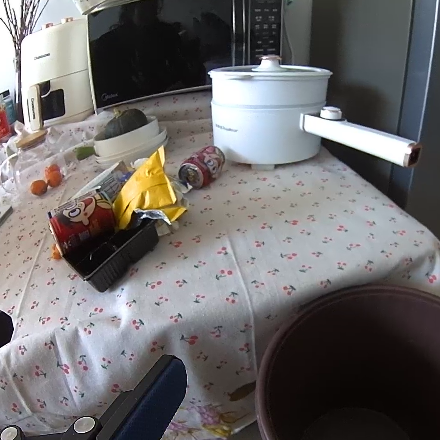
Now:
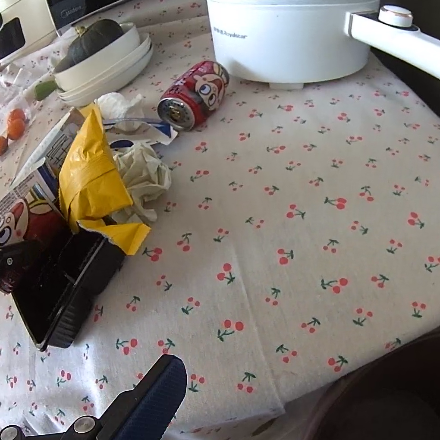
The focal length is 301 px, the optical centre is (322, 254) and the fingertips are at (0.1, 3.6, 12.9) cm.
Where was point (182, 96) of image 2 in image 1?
[196, 164]
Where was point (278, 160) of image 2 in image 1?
[256, 204]
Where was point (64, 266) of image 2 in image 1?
[112, 243]
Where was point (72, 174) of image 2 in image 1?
[135, 184]
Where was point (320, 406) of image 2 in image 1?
[280, 325]
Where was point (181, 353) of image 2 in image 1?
[191, 286]
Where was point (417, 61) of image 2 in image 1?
[345, 141]
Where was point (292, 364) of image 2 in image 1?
[260, 288]
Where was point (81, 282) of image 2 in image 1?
[126, 246]
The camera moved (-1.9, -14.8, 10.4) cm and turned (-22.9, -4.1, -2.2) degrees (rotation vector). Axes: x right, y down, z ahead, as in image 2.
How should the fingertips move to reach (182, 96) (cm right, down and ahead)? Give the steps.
In image 1: (196, 164)
Lens distortion: too large to triangulate
Depth ~ 23.2 cm
Right of the camera ~ -13.1 cm
Down from the camera ~ -14.8 cm
Offset = (right, down, depth) - fingertips = (-13.1, -14.8, 23.2) - (0.1, 3.6, 12.9) = (-13.2, -18.4, 10.3) cm
Is that point where the fingertips would close? no
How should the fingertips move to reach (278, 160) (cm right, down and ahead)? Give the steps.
In image 1: (256, 204)
Lens distortion: small
Without the rotation = (256, 204) rotated by (22.9, 4.1, 2.2) degrees = (274, 63)
Shift in y = 63 - 160 = -97 px
Pixels from centre = 63 - 254 = -191 px
Depth = (focal length * move down - pixels from centre * move ahead) / shift = (301 * (-14.8) - (-191) * 10.4) / (-97) = (-4454.8 - (-1986.4)) / (-97) = -2468.4 / (-97) = 25.4 cm
Right of the camera ~ -3.9 cm
Down from the camera ~ -8.3 cm
Offset = (right, down, depth) - fingertips = (-3.9, -8.3, 25.4) - (0.1, 3.6, 12.9) = (-4.0, -11.9, 12.5) cm
Is that point where the fingertips would close? no
